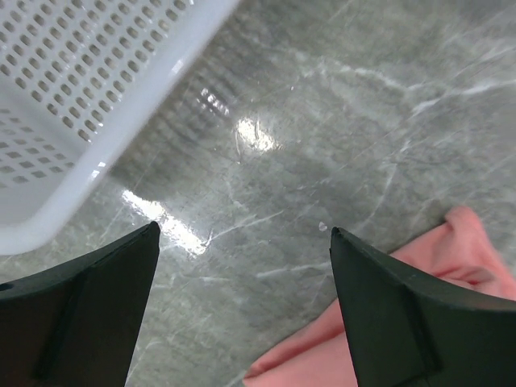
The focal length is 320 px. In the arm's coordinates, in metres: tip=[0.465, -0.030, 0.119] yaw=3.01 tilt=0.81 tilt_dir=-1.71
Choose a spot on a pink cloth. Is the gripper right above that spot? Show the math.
Pink cloth: at (455, 251)
Spot straight below the gripper: (249, 208)
Gap right in the image ≈ 0.150 m
Gap up in the image ≈ -0.026 m
Image right, in the arm's axes = (cos(yaw), sin(yaw)) = (cos(3.01), sin(3.01)) = (-0.991, 0.131)
Image up, in the arm's axes = (-sin(yaw), cos(yaw)) = (-0.131, -0.991)
Move = gap right × image right + gap up × image up = 0.150 × (-0.991, 0.131) + (-0.026) × (-0.131, -0.991) = (-0.145, 0.045) m
New position = tip + move = (0.465, -0.030) + (-0.145, 0.045) = (0.320, 0.015) m
Length of the move = √((-0.145)² + 0.045²) = 0.152 m
Lined up (within 0.02 m)? 0.152 ≥ 0.02, so no
